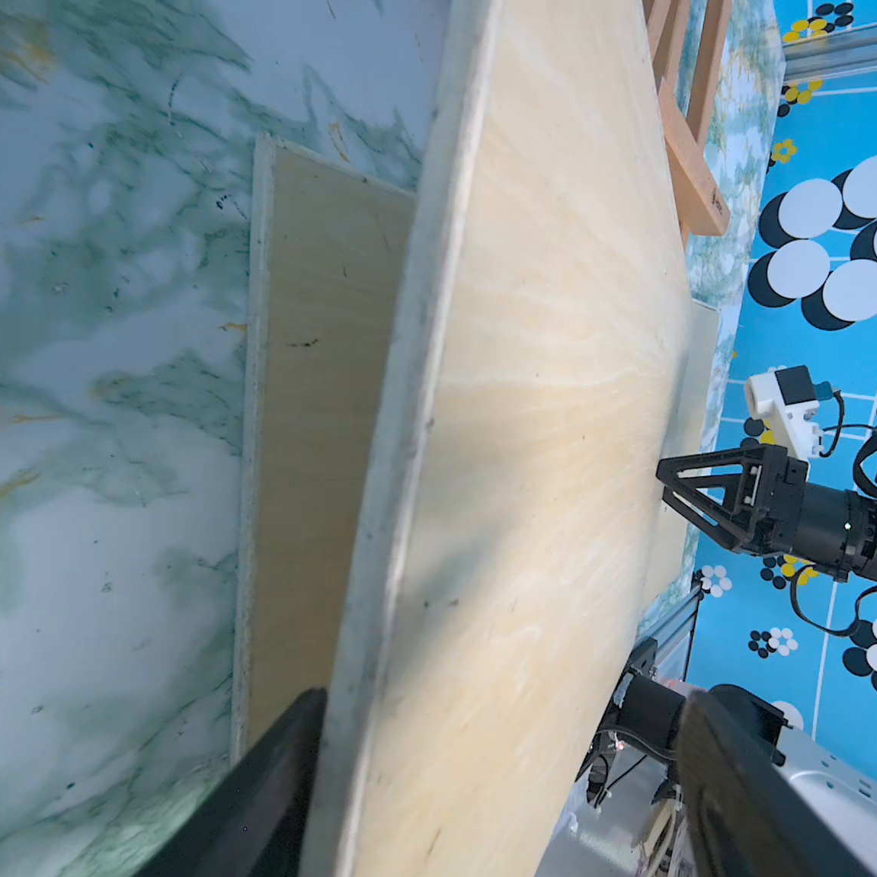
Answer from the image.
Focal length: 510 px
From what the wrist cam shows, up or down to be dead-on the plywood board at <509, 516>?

The gripper, to aim squarely at the plywood board at <509, 516>, must move in the image up.

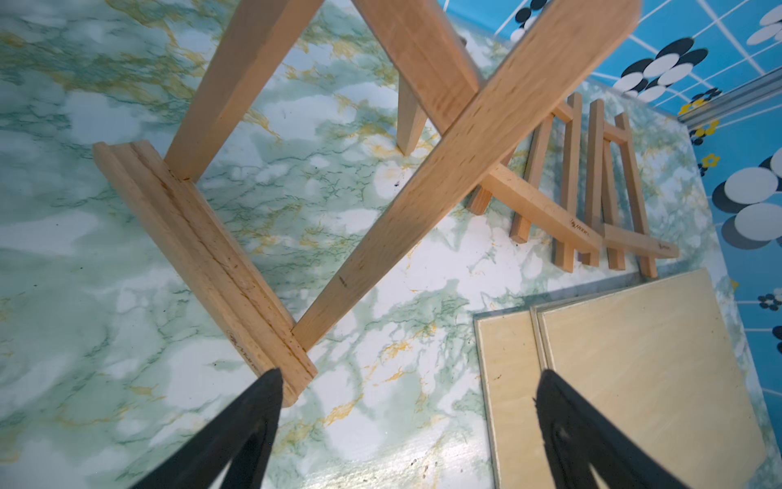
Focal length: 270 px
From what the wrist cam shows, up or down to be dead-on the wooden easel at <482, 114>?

The gripper, to aim squarely at the wooden easel at <482, 114>, must move in the image up.

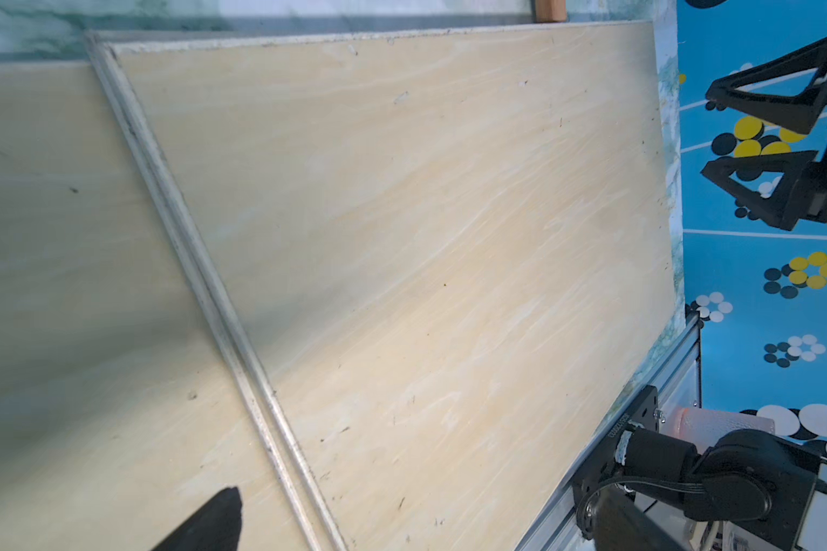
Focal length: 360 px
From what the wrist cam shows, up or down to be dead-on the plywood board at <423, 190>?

The gripper, to aim squarely at the plywood board at <423, 190>, must move in the image up.

